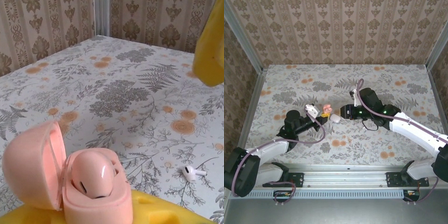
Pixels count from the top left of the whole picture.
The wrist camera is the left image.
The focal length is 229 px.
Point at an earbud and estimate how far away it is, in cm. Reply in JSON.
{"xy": [94, 179], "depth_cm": 6.2}
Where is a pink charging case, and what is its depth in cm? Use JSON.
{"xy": [32, 164], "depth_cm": 5.9}
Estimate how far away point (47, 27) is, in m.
0.672
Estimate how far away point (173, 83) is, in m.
0.518
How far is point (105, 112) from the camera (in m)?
0.437
